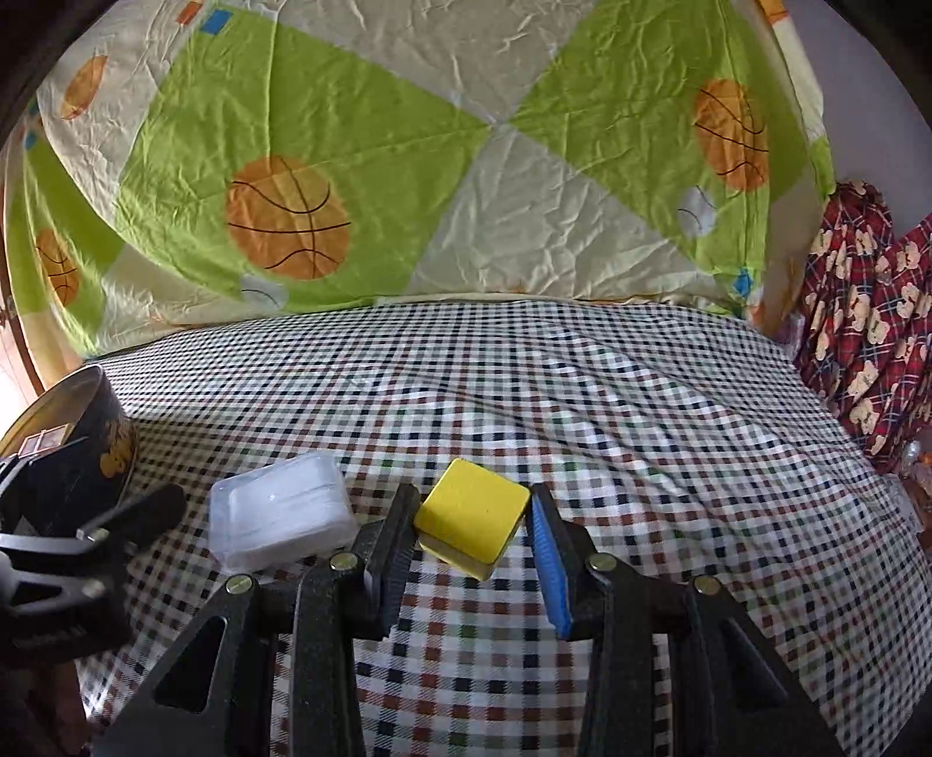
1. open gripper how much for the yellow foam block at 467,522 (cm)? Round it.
Something like 3 cm.
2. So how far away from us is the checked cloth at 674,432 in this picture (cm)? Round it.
Approximately 23 cm.
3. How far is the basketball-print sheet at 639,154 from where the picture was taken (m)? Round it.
Close to 0.29 m.
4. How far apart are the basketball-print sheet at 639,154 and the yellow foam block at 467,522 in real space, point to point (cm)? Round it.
I'd say 41 cm.
